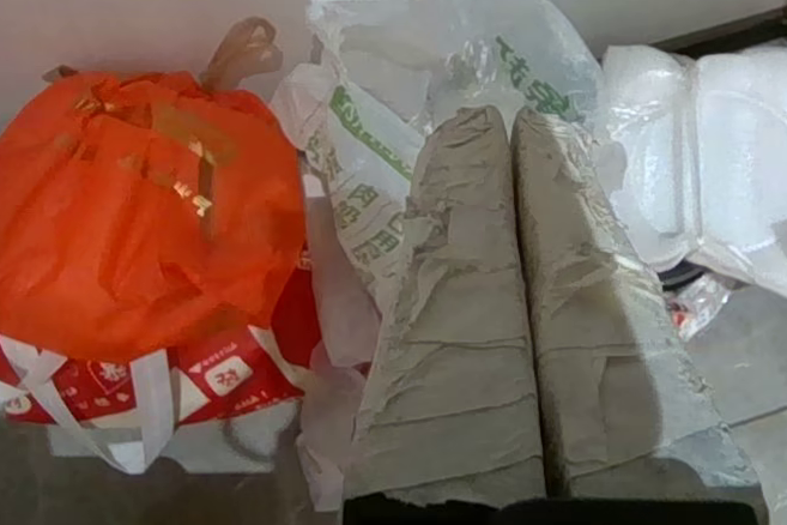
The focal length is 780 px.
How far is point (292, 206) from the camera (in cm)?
55.4
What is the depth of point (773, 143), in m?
0.644
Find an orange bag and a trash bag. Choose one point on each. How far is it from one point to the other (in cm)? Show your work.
Orange bag: at (109, 234), depth ≈ 47.2 cm
Trash bag: at (445, 42), depth ≈ 60.9 cm
Difference across the image ≈ 24.9 cm
Depth difference = 60.9 - 47.2 = 13.7 cm
Total distance = √(difference across the image² + depth difference²) = √(24.9² + 13.7²) = 28.4 cm
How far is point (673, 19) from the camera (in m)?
0.772
